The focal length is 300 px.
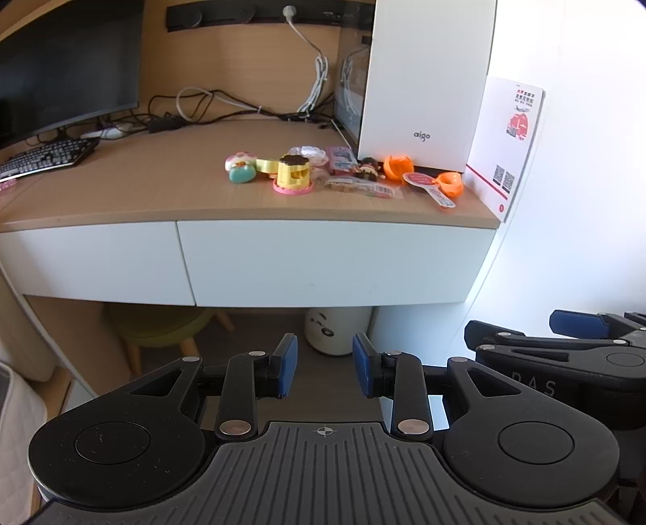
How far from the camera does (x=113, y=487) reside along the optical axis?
35 mm

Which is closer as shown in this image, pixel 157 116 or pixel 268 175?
pixel 268 175

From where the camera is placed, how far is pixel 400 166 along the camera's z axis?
454 mm

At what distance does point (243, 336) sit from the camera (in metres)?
1.13

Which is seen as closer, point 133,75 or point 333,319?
point 133,75

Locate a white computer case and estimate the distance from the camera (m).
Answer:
(428, 81), 0.386 m

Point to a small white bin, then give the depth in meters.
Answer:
(335, 331), 1.036 meters

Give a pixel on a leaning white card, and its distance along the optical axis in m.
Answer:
(509,145), 0.359 m

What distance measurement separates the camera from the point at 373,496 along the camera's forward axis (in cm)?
4.1

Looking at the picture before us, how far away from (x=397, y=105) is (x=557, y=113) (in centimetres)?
24.7

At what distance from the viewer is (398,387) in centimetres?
7.8

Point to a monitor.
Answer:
[69, 61]

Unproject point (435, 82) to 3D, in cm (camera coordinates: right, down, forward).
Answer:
(17.8, -29.7, 38.8)

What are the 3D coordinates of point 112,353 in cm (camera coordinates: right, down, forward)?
(-71.1, 28.3, 81.0)

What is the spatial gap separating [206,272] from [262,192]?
0.447 ft

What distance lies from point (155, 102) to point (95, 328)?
0.71 meters

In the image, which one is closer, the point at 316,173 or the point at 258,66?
the point at 316,173

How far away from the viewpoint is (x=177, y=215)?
35.2 cm

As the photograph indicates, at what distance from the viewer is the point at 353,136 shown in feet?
1.63

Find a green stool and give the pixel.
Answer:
(162, 327)

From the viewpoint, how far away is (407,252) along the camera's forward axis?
41.7 cm

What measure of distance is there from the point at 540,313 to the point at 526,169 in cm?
20.0
